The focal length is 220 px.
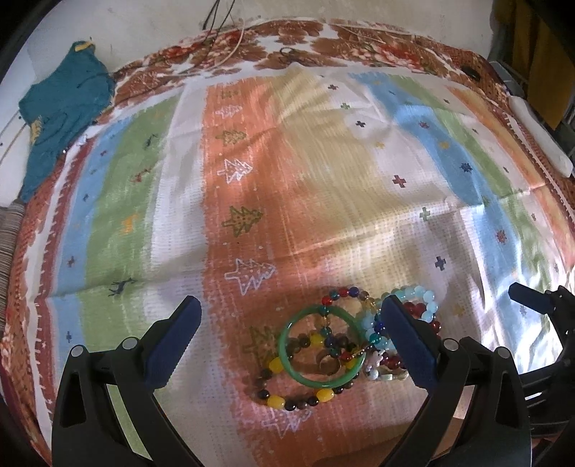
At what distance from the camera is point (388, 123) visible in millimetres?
296

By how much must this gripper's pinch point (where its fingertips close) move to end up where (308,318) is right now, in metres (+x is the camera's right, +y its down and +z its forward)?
(0.015, 0.035, 0.050)

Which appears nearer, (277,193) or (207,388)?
(207,388)

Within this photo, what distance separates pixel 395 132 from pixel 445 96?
1.088 feet

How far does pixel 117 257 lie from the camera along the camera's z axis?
196 mm

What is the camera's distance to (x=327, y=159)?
25.5 cm

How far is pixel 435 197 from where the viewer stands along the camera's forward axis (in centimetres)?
22.4

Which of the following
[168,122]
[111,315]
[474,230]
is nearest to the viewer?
[111,315]

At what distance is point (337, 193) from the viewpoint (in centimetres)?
23.0

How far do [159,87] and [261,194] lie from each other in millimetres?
469

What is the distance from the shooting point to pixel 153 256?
19.8 cm

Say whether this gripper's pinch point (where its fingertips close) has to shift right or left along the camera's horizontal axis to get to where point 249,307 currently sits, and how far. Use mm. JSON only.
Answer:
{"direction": "left", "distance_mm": 35}

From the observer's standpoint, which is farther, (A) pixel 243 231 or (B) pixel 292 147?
(B) pixel 292 147

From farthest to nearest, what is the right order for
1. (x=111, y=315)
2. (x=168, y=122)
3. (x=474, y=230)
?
(x=168, y=122), (x=474, y=230), (x=111, y=315)

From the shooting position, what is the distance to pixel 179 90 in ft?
1.177

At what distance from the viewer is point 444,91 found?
398 mm

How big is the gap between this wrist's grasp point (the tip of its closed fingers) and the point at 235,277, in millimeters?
69

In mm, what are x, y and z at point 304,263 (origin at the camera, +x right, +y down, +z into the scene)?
(12, 23, 192)

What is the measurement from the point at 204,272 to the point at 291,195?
0.387ft

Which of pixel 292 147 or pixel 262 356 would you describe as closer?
pixel 262 356

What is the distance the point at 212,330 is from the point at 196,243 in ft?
0.291

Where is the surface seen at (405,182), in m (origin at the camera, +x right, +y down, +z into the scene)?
(0.140, -0.067, 0.239)

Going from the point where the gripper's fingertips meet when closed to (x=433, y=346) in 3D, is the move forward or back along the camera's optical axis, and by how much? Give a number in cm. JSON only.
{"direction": "back", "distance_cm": 6.7}

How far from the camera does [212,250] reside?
20.5 cm

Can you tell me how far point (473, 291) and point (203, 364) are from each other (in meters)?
0.279

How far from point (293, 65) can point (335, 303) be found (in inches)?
19.20

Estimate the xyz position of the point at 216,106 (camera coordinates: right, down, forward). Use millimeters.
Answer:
(-127, -221, 312)
